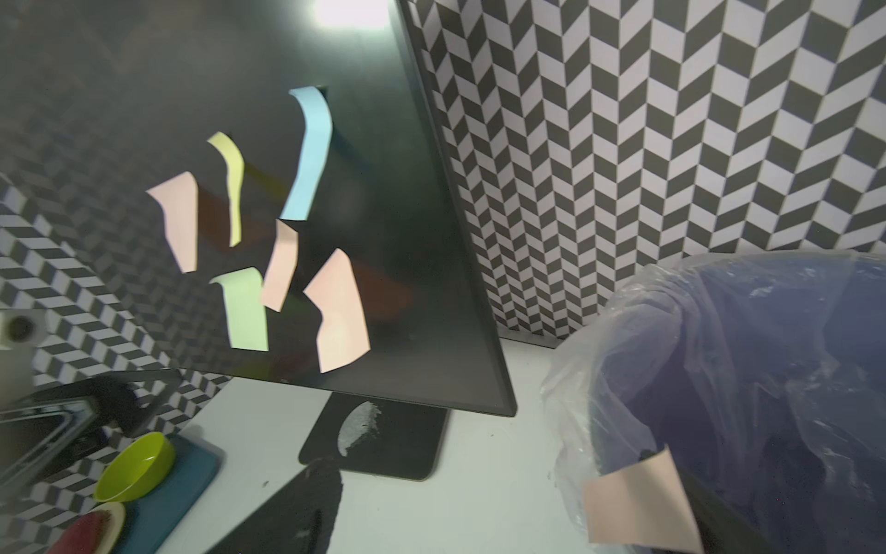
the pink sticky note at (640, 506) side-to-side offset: 0.043 meters right.
